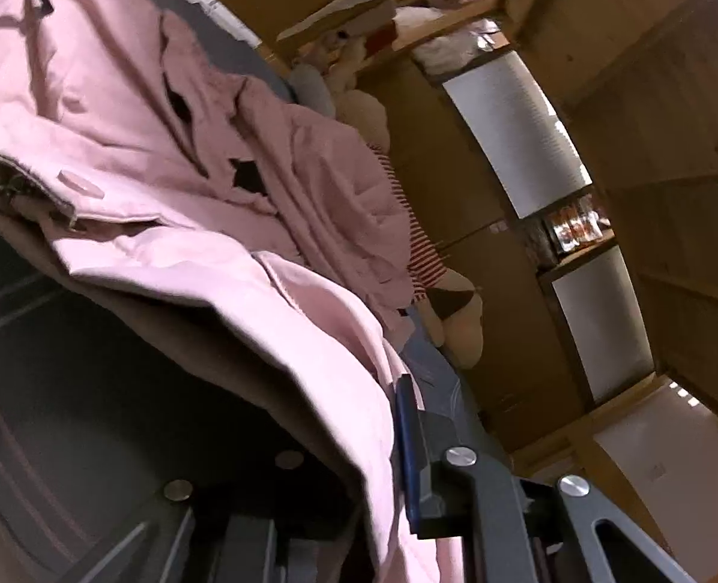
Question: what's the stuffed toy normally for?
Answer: cuddling, play or decoration

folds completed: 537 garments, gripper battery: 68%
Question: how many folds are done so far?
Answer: 537 garments have been folded so far.

Question: Compared with pixel (558,427), is pixel (362,283) closer to the camera? True or false?
Answer: True.

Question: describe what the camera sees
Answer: A tilted view of a gripper at a pink garment lying on a dark surface, with a plush toy in red stripes behind it and wooden cabinets in the background.

Question: whats closer to the camera the pink coat at (153,156) or pixel (491,279)
Answer: pink coat at (153,156)

Question: Could you estimate how far pixel (521,456) is from the camera? Report lengths in m.
Answer: 1.56

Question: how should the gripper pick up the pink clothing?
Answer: Pinch a thick fold of the fabric and lift slowly so it doesn't snag or slip.

Question: Need depth of pixel (374,87) from the camera. Report lengths in m.
Answer: 1.42

